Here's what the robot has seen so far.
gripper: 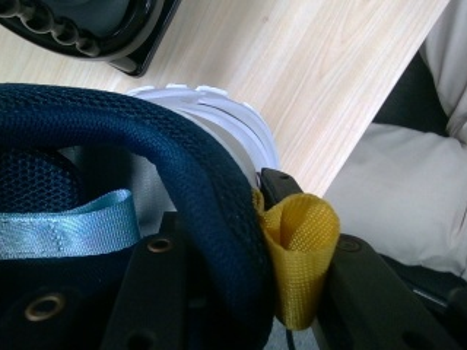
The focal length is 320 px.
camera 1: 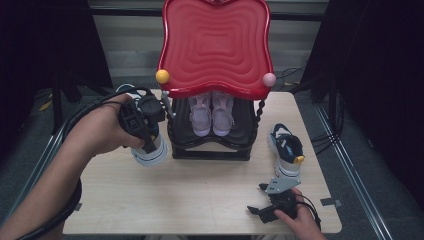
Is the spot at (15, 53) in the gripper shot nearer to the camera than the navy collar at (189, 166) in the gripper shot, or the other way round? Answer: navy collar at (189, 166) in the gripper shot
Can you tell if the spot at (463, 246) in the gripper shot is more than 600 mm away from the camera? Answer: nope
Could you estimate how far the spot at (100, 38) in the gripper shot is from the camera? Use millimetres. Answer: 226
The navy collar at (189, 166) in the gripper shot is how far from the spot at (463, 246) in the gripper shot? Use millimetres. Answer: 495
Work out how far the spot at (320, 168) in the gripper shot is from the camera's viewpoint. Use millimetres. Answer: 361
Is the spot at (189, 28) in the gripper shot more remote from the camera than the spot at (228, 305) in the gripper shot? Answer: yep
